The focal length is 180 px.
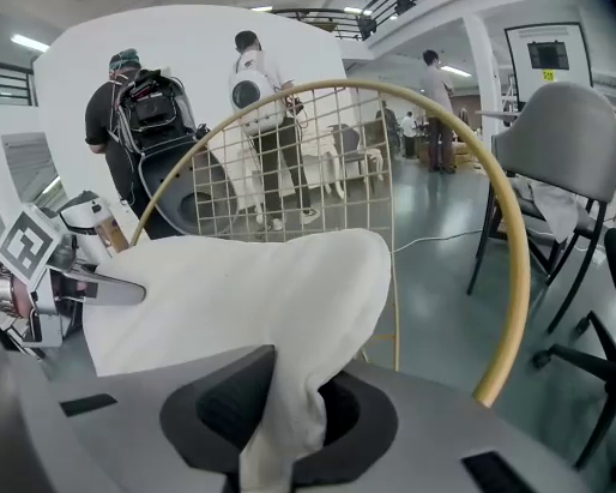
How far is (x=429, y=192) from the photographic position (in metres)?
1.791

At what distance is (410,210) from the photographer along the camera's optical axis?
1479mm

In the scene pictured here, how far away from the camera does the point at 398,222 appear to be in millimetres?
1350

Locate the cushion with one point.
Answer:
[247, 295]

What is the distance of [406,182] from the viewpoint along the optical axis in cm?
220.1

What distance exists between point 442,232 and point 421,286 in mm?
578

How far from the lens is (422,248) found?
1013mm

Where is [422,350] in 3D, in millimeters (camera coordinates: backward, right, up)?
(-538, 414, -355)

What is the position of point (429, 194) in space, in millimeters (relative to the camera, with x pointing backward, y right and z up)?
(-1721, 1262, 541)

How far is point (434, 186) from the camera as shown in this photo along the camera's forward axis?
1.935m

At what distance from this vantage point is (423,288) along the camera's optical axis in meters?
0.773

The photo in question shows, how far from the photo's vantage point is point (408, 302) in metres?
0.728

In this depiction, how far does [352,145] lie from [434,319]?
6.656 ft

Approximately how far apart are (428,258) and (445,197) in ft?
3.707
